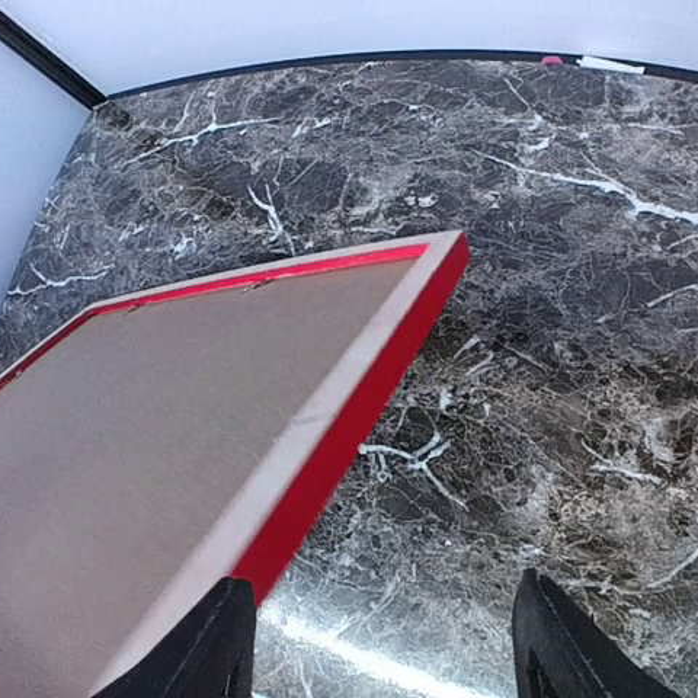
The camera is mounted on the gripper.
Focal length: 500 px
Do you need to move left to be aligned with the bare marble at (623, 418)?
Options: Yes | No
No
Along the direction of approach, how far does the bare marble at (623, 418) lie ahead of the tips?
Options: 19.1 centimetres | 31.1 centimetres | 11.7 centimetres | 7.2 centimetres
19.1 centimetres
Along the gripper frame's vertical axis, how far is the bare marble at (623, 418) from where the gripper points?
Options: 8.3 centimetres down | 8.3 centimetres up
8.3 centimetres down
